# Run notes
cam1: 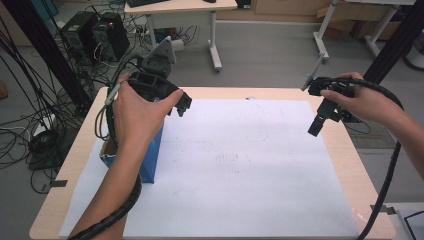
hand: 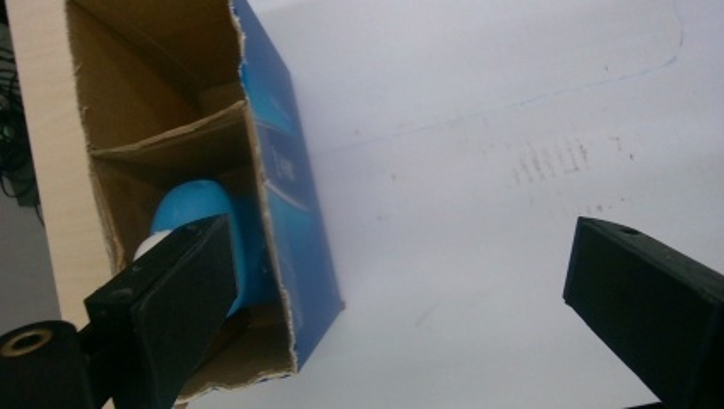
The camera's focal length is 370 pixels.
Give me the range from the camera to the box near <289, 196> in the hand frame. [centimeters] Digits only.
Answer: 24.5
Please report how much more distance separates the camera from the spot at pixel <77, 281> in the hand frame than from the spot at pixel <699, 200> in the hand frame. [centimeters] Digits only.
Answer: 6.9
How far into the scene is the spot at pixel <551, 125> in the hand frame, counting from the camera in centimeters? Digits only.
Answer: 34.9
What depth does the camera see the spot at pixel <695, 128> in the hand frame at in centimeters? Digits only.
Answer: 34.4
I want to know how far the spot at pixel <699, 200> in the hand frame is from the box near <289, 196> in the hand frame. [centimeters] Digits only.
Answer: 36.8
